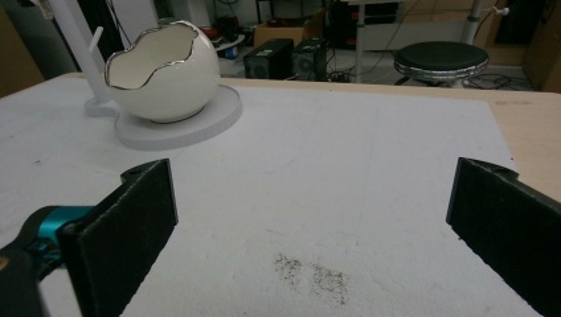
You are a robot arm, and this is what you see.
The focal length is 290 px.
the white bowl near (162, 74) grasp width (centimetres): 12
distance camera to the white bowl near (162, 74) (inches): 12
